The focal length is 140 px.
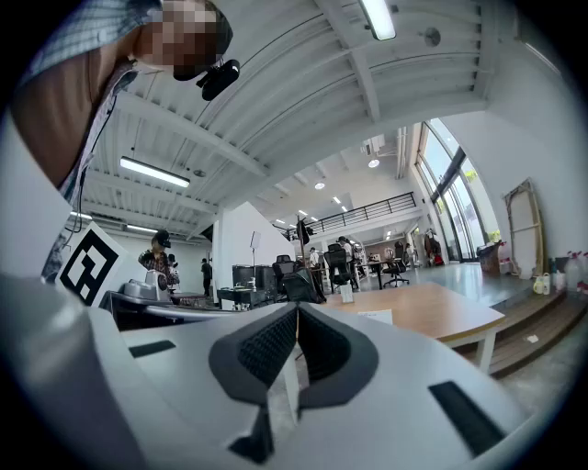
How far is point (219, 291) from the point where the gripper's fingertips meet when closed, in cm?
262.0

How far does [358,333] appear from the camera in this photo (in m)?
0.061

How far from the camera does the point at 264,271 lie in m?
3.857

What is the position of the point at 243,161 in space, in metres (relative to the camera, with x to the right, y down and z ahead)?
(-0.816, -1.156, 1.885)

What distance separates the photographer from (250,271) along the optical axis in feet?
10.902

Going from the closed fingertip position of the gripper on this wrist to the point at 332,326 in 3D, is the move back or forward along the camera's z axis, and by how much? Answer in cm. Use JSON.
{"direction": "back", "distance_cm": 3.6}

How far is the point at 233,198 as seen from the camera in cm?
288.3

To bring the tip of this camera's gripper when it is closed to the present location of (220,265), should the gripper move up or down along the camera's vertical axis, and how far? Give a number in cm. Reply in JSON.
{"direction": "down", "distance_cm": 61.2}

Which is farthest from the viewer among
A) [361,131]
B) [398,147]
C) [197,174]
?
[398,147]

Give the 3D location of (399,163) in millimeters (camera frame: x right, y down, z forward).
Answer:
(4109, -2958, 4491)

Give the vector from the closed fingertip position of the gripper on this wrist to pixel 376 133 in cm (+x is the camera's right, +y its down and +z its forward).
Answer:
(108.3, -146.9, 138.2)

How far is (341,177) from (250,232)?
185.44 inches

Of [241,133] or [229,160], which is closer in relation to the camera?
[241,133]

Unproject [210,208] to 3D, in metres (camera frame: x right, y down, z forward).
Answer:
(-2.244, -0.726, 3.221)

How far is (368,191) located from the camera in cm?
578.5

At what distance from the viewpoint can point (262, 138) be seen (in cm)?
175.0

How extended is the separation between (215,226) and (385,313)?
159.19 inches

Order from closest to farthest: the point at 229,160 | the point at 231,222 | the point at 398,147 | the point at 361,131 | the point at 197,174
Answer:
the point at 361,131 < the point at 197,174 < the point at 229,160 < the point at 231,222 < the point at 398,147

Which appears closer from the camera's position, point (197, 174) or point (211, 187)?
point (197, 174)

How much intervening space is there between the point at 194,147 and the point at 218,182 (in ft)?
3.129

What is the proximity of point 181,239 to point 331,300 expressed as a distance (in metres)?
5.207

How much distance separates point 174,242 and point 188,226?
30.97 inches

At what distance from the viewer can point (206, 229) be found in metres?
4.170

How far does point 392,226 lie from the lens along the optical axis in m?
5.235

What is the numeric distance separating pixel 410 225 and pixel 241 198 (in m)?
6.241

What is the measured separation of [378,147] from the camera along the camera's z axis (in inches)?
170.43

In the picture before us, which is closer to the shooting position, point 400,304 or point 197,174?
point 400,304
